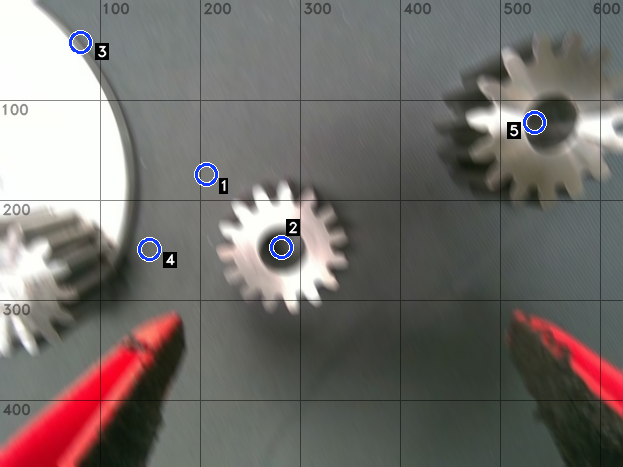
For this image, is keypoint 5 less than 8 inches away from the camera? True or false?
True.
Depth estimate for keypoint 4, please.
Roughly 5.4 inches.
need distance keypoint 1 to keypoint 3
Roughly 2.3 inches.
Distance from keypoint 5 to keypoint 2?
Roughly 3.6 inches.
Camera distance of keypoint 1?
Roughly 5.2 inches.
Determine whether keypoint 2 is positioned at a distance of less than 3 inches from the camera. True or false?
False.
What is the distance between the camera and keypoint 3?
Roughly 4.8 inches.
